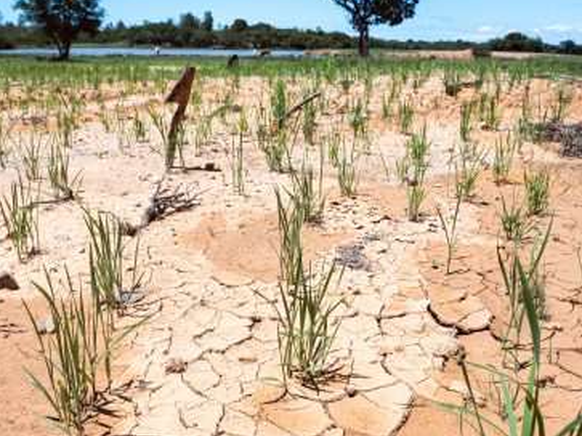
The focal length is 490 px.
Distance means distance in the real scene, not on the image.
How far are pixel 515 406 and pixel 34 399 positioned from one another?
65.5 inches

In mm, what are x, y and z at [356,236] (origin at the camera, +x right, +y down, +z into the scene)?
(410, 114, 3128)

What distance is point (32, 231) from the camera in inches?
119

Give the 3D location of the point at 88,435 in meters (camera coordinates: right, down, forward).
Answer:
(-0.65, 0.70, 1.55)

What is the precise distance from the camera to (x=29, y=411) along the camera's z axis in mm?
1621

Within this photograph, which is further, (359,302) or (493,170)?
(493,170)

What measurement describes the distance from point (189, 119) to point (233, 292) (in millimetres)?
4276

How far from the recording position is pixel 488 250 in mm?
2976

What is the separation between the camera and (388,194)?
3954 millimetres

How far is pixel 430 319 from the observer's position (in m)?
2.28

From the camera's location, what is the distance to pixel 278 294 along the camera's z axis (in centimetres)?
241

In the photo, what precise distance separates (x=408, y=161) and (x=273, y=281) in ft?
8.78

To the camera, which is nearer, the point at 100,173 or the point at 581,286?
the point at 581,286

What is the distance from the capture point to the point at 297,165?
471 centimetres

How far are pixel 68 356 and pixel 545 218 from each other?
3.13 meters

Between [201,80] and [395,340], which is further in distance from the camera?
[201,80]

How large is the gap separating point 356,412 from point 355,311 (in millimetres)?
635

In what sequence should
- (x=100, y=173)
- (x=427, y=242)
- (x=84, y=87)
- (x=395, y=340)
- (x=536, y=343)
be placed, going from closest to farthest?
(x=536, y=343) → (x=395, y=340) → (x=427, y=242) → (x=100, y=173) → (x=84, y=87)

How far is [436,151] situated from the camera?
5569mm

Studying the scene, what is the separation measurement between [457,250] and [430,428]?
147 cm

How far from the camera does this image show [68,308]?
2.24m

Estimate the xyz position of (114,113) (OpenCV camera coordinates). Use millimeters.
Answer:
(-2689, -1600, 7272)

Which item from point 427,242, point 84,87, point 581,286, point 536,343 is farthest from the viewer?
point 84,87
